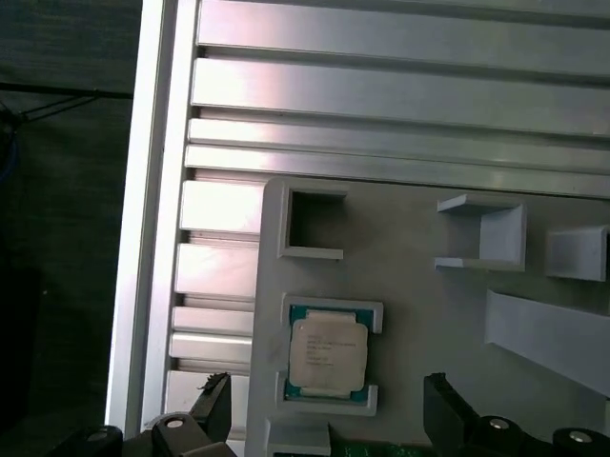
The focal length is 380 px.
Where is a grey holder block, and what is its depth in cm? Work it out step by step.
Position in the image: (502, 214)
Edges: (479, 268), (482, 195)
Span in the image = √((482 − 479)² + (268 − 195)²) = 73 px
Actual span ≈ 3.8 cm
Depth = focal length × actual span ÷ span in the image = 380 × 3.8 ÷ 73 = 19.8 cm
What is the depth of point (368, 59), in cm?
24.3
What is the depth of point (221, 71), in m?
0.242
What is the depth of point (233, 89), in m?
0.242
